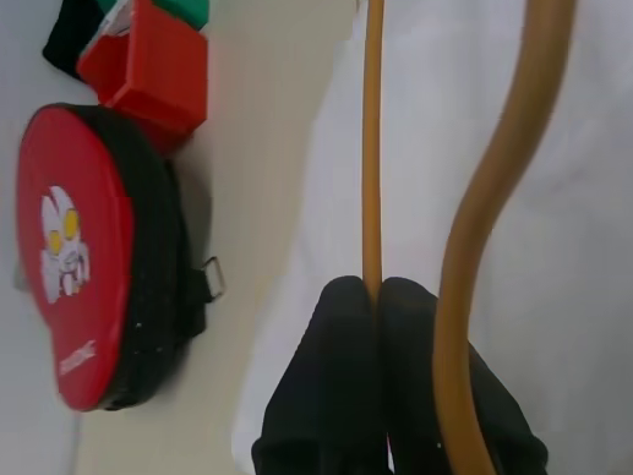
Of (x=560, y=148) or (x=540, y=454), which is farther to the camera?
(x=560, y=148)

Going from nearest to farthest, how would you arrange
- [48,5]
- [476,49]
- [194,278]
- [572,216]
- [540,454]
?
[540,454] → [572,216] → [476,49] → [194,278] → [48,5]

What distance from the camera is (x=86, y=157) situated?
0.340 metres

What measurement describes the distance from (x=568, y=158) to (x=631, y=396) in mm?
90

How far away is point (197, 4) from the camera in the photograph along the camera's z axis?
1.593 ft

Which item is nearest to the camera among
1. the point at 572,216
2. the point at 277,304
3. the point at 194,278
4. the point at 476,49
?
the point at 572,216

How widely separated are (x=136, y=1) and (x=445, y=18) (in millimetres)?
299

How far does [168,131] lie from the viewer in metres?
0.442

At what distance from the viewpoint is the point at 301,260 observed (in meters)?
0.308

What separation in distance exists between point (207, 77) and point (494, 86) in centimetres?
31.7

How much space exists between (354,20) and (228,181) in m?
0.155

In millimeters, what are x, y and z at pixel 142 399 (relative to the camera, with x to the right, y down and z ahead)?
(-132, 124, 366)

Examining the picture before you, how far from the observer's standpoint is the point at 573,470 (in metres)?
0.164

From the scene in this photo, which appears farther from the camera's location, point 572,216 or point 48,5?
point 48,5

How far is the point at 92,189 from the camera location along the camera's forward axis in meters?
0.338

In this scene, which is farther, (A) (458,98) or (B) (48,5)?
(B) (48,5)

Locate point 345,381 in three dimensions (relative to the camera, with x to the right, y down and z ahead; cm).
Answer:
(0.4, 1.9, 6.2)

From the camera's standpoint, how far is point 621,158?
172 mm

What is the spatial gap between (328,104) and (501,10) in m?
0.129

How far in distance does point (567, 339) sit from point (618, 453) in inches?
1.61

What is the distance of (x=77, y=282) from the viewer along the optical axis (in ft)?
1.189

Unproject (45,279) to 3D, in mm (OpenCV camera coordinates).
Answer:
(-226, 36, 408)

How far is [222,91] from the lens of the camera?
1.433ft
